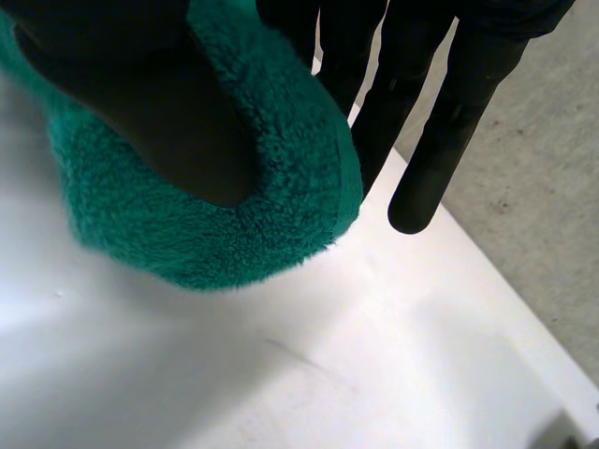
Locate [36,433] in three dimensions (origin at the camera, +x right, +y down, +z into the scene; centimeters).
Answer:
(-10.3, 8.4, 14.5)

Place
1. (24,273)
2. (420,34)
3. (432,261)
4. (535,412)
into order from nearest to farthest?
(420,34) < (24,273) < (535,412) < (432,261)

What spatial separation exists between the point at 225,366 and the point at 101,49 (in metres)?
0.18

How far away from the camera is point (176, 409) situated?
179mm

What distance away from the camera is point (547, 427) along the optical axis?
0.38 metres

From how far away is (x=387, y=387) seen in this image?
0.27 meters

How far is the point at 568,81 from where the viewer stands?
535 mm

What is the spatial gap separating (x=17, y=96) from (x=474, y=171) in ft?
2.05

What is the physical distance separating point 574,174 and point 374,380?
48.6 cm

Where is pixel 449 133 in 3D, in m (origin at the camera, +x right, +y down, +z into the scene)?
(0.054, -0.031, 0.130)

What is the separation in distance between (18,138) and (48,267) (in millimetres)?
99

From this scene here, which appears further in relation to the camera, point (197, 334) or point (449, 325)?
point (449, 325)

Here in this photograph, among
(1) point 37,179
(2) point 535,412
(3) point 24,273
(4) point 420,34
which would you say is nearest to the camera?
(4) point 420,34

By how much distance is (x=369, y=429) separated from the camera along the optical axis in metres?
0.24

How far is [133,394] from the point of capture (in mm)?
173

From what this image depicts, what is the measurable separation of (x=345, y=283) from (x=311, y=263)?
3.8cm

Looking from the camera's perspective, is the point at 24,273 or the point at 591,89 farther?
the point at 591,89

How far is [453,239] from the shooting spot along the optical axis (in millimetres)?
575

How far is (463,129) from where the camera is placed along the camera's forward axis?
0.425 ft

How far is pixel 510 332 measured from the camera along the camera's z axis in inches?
18.88

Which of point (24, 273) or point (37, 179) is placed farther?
point (37, 179)

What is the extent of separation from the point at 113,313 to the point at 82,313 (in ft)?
0.05

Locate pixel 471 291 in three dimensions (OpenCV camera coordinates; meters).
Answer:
(0.231, 0.093, 0.485)
